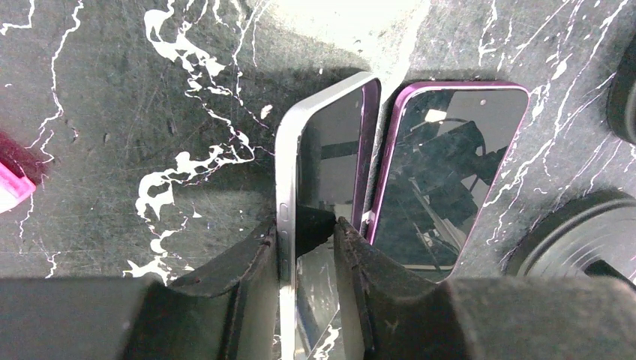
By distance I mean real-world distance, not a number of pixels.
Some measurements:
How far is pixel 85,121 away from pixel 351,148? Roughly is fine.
~0.11 m

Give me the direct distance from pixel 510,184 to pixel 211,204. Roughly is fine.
~0.18 m

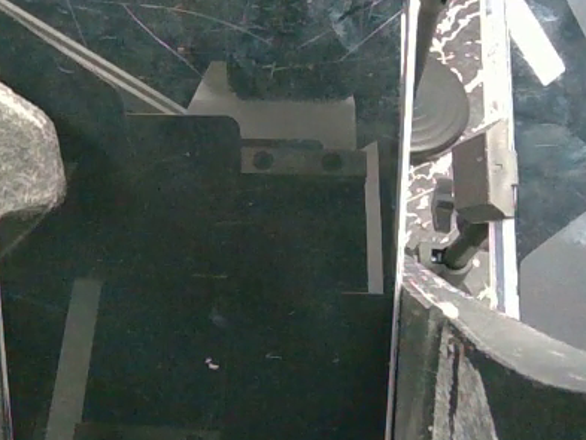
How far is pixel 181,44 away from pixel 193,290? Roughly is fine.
~0.04 m

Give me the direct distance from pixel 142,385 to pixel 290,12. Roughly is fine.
~0.07 m

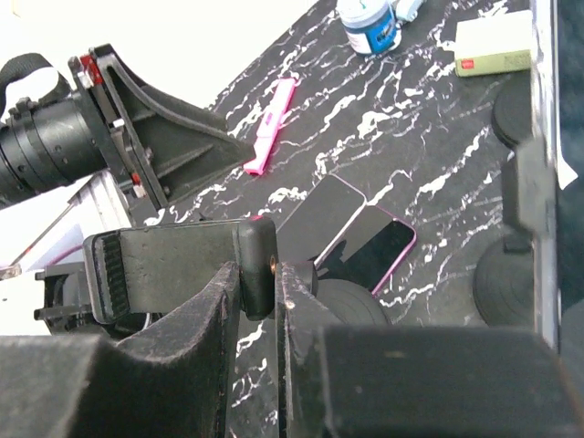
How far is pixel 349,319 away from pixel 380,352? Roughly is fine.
~0.37 m

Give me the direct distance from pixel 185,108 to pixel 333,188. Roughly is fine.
~0.21 m

